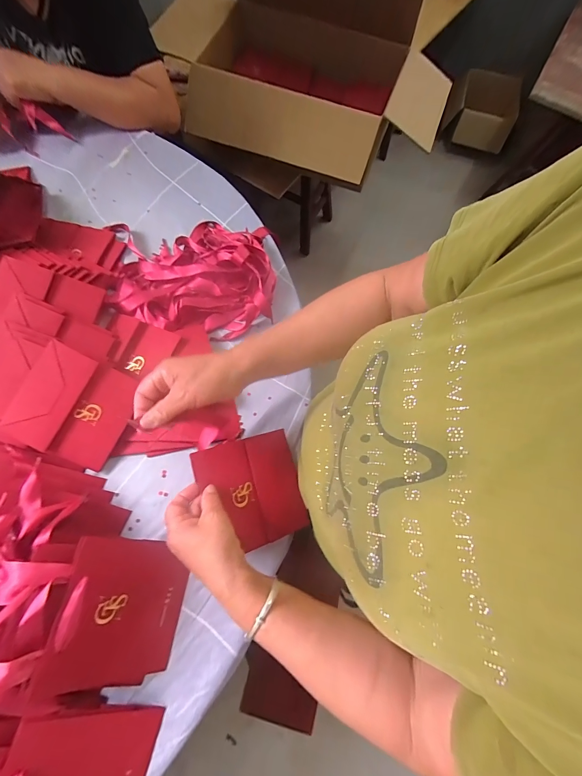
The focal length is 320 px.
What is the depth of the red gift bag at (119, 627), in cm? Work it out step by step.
Edges: (162, 542), (36, 697)
Physical span ≈ 23.2 cm
Span in pixels = √((162 - 36)² + (697 - 542)²) = 200 px
Depth = focal length × physical span / span in pixels = 320 × 23.2 / 200 = 37.1 cm
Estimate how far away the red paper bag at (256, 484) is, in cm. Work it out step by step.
Edges: (226, 441), (263, 546)
Physical span ≈ 14.7 cm
Span in pixels = √((263 - 226)² + (546 - 441)²) = 111 px
Depth = focal length × physical span / span in pixels = 320 × 14.7 / 111 = 42.4 cm
